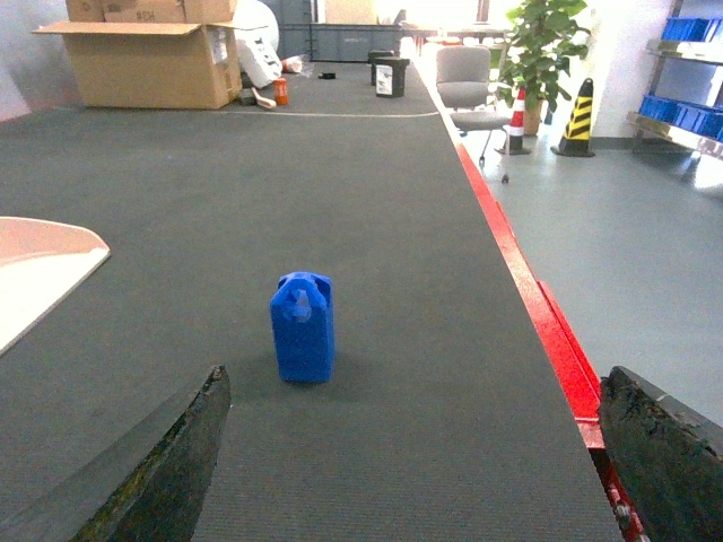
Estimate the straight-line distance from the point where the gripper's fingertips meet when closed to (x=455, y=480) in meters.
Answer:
0.253

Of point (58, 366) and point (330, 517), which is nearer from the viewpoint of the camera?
point (330, 517)

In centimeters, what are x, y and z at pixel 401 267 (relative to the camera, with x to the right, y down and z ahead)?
(4.3, -1.7, 59.0)

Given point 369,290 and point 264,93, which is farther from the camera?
point 264,93

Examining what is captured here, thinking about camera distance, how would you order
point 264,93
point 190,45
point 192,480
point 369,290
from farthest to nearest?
point 264,93, point 190,45, point 369,290, point 192,480

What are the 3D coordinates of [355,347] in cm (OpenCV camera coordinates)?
(-1.3, 6.6, 44.4)

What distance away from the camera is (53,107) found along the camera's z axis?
1518mm

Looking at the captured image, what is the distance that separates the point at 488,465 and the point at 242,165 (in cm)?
83.2

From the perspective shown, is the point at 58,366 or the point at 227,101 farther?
the point at 227,101

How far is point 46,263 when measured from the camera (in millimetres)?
579

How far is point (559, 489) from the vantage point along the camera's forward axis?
1.026ft

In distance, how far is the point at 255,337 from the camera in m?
0.457

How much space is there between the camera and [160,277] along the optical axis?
22.20 inches

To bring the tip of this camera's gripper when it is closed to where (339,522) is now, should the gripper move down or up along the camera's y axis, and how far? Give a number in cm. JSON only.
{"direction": "down", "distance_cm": 13.5}

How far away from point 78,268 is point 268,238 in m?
0.244

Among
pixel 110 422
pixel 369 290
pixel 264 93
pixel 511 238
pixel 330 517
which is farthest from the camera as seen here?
pixel 264 93

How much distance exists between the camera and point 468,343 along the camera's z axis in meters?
0.450

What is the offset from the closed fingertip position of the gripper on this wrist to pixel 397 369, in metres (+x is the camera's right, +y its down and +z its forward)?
(0.017, 0.060, 0.316)

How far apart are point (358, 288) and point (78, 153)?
0.880 m

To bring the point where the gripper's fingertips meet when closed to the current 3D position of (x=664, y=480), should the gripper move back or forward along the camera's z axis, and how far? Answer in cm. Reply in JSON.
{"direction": "back", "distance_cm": 2.2}

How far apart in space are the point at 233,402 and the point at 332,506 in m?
0.130

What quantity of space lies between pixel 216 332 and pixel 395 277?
0.737ft

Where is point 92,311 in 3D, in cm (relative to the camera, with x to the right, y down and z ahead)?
(-30.7, 3.4, 49.8)

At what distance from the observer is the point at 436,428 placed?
0.358 meters

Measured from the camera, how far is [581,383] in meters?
0.412

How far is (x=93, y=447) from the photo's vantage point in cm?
34.2

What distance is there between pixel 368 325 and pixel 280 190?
0.460m
